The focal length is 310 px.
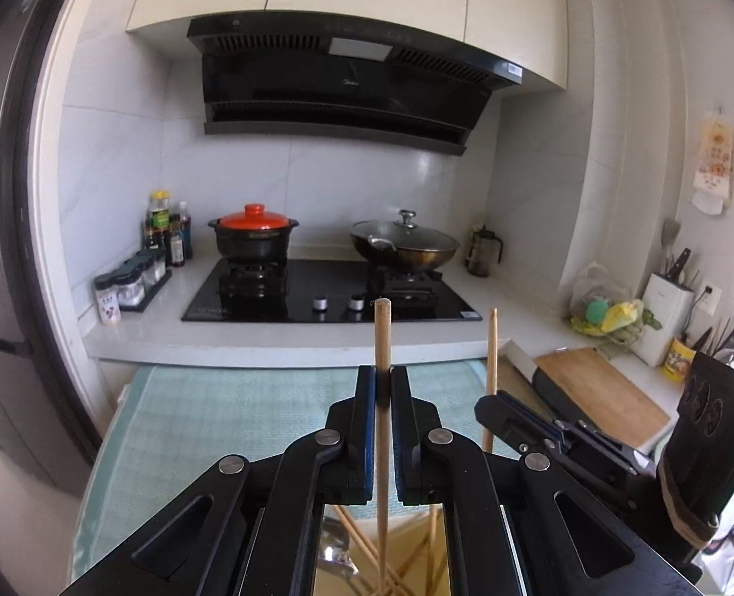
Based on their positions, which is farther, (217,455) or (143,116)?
(143,116)

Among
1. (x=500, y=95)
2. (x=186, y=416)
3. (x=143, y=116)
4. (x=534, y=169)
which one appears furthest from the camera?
(x=500, y=95)

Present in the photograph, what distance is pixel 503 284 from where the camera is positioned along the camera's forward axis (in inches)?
42.62

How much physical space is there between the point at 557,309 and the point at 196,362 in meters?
0.99

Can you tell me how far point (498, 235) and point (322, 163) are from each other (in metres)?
0.71

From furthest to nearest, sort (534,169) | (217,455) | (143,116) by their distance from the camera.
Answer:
(534,169) → (143,116) → (217,455)

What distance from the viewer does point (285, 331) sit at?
0.65 meters

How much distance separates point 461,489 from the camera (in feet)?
0.20

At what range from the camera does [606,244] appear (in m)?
0.78

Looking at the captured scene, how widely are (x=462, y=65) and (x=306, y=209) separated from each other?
2.314ft

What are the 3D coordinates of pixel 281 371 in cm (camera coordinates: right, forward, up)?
(-17.6, 61.0, -15.0)

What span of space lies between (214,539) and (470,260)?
1.24 metres

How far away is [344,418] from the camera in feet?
0.30

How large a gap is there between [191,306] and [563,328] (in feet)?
3.35

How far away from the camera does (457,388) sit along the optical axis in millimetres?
624

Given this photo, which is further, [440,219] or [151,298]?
[440,219]

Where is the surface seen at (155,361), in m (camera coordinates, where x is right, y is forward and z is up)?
(-0.455, 0.547, -0.136)

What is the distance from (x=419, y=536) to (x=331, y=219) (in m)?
1.02

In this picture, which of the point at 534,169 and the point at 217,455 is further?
the point at 534,169

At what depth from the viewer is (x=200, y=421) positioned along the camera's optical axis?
1.502 feet

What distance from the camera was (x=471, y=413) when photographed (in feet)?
1.84

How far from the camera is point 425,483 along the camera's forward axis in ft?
0.22

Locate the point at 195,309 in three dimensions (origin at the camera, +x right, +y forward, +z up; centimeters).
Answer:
(-41.5, 67.4, -2.7)
